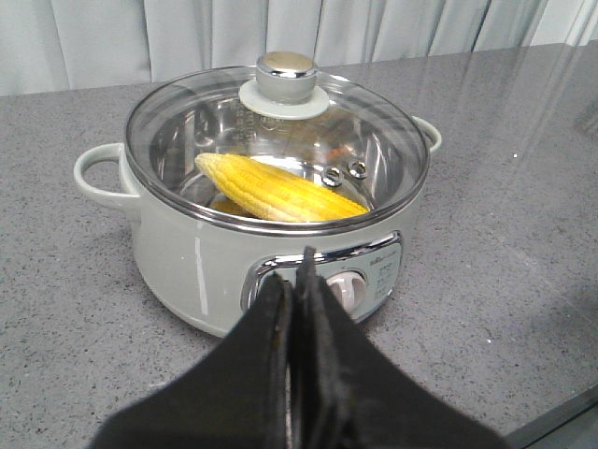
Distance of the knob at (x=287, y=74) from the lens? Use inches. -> around 13 in
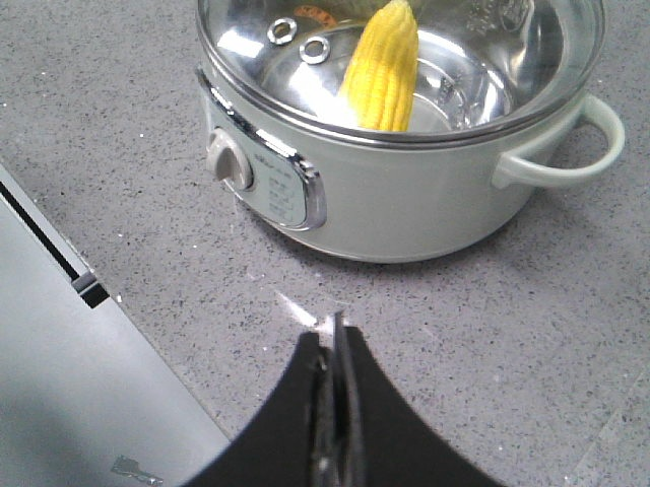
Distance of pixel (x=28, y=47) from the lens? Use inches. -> around 19 in
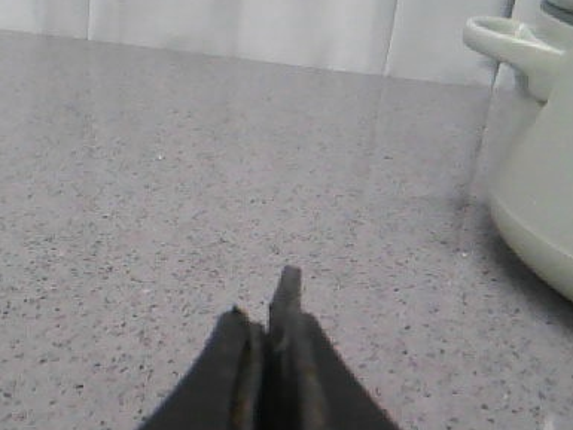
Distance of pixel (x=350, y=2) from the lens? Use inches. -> around 29 in
